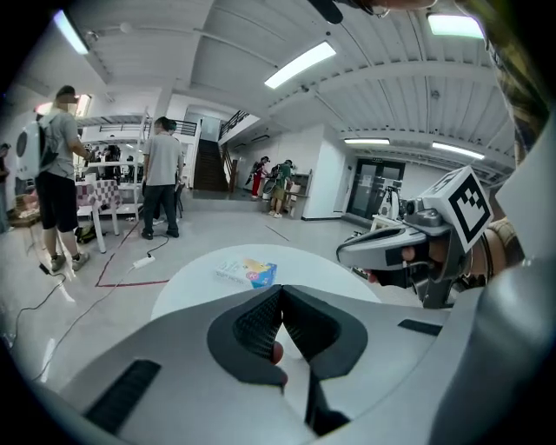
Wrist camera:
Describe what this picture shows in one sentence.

A fisheye view past a gripper's dark jaws shows a round white table with a colorful packet on it, in a large white room with several people standing in the background and another device bearing a black-and-white marker on the right.

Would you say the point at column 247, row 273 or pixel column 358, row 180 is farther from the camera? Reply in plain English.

Pixel column 358, row 180 is further.

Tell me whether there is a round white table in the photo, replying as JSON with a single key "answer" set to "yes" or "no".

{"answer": "yes"}

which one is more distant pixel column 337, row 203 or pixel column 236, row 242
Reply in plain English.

Farther: pixel column 337, row 203

